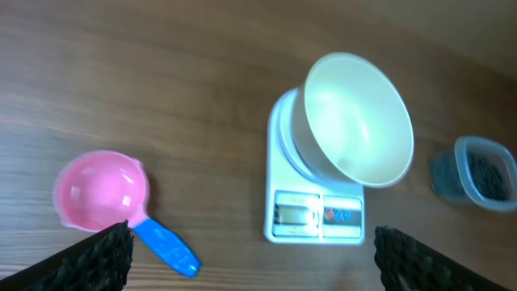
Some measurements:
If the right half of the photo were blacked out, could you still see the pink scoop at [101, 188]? yes
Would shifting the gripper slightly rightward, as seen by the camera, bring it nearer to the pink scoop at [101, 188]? no
